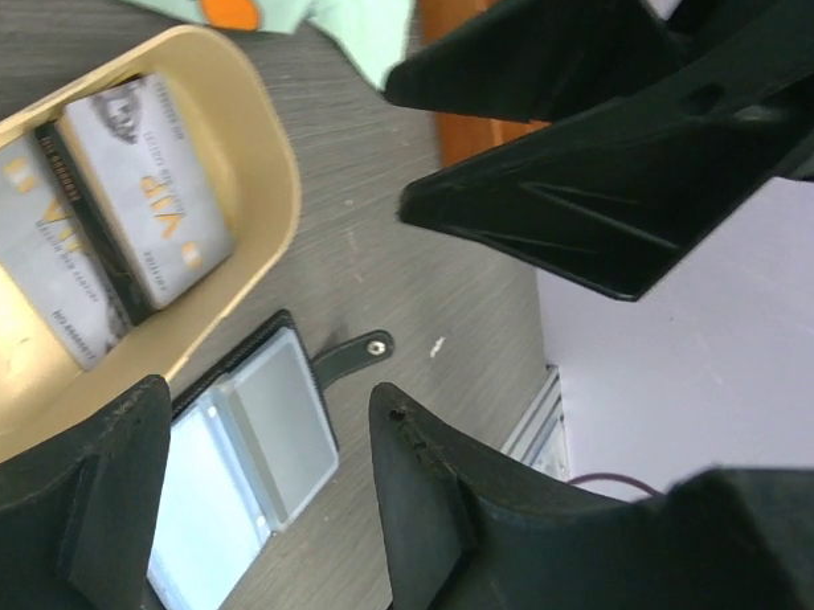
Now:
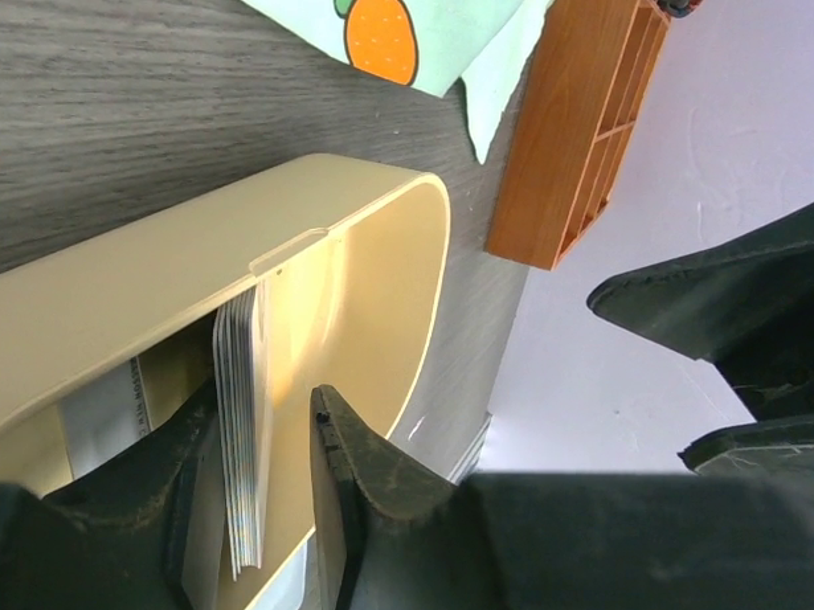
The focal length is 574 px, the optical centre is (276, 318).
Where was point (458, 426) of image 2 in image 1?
[509, 366]
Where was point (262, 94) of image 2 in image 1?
hidden
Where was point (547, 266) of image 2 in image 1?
hidden
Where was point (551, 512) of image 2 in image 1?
on the gripper
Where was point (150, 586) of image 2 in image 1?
on the gripper
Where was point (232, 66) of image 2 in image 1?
[124, 34]
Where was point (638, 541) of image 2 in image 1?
on the gripper
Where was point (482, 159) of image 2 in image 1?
hidden
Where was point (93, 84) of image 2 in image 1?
[37, 45]
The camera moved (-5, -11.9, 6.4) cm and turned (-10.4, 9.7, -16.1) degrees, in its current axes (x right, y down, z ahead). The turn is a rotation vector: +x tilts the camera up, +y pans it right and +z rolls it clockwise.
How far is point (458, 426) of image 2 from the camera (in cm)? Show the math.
Same point in image 1: (509, 366)
Lens distortion: small
With the camera's turn undone = (509, 366) rotated by (10.4, -9.7, 16.1) degrees = (395, 309)
Parallax in y = 309 - 426 = -117 px
Pixels from centre = 309 - 318 = -9 px
Depth = (focal length * move down - pixels from centre * move ahead) / parallax = (574 * (-11.9) - (-9) * 6.4) / (-117) = (-6830.6 - (-57.6)) / (-117) = -6773 / (-117) = 57.9 cm
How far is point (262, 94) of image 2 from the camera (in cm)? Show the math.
Same point in image 1: hidden, so can't triangulate
Depth by eye ≈ 15.6 cm
